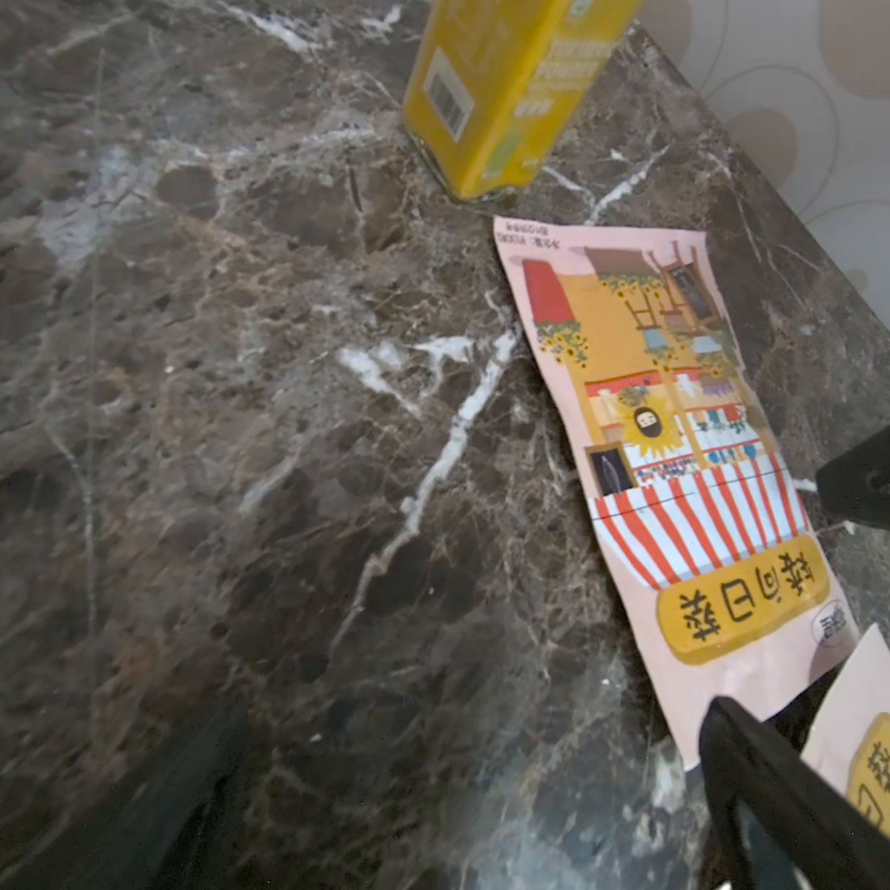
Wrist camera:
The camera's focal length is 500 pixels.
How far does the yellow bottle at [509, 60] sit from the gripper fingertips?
My estimate: 6.3 inches.
